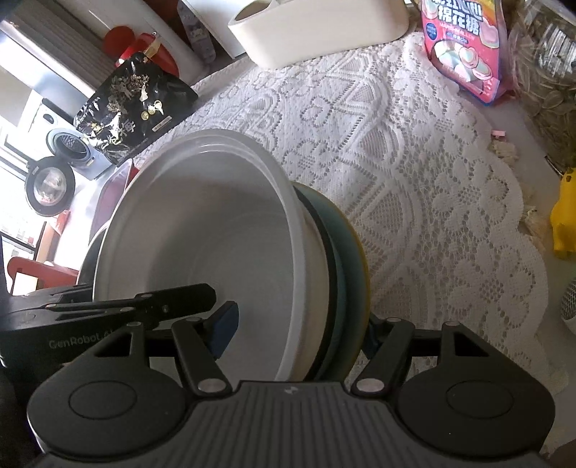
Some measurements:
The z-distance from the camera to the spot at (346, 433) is 4.2 centimeters.
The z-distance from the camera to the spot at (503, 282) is 13.5 centimeters.
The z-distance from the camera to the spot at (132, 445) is 3.3 centimeters.
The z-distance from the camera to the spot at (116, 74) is 31.4 centimeters.
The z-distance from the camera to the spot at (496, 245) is 14.5 centimeters.
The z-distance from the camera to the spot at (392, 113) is 22.7 centimeters.
